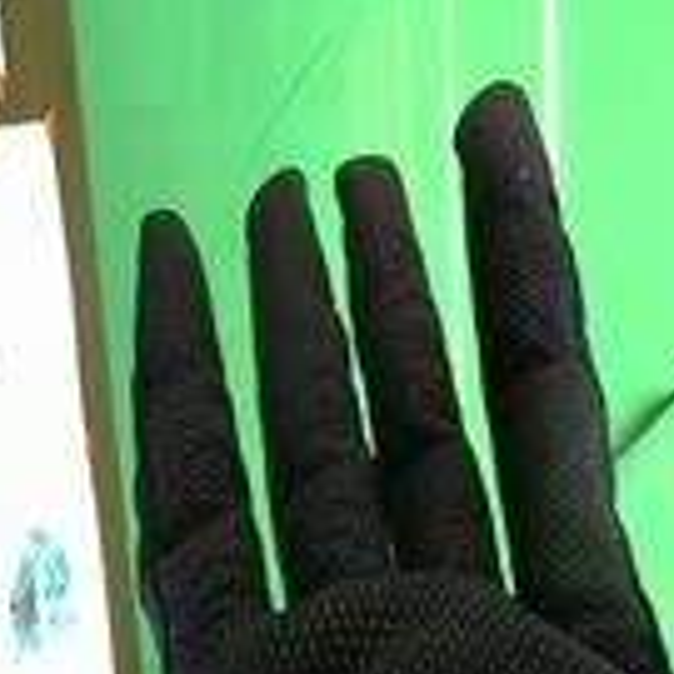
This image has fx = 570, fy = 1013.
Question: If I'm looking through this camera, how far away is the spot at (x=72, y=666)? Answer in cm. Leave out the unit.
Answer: 48.8

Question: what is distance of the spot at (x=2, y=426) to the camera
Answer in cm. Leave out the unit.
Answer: 41.1

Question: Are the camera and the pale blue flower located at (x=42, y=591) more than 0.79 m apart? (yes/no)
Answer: no

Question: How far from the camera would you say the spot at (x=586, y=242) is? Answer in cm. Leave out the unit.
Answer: 60.9

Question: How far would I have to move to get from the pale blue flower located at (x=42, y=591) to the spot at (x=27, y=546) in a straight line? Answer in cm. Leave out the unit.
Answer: 2.7

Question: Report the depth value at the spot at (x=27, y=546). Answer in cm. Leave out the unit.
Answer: 43.5

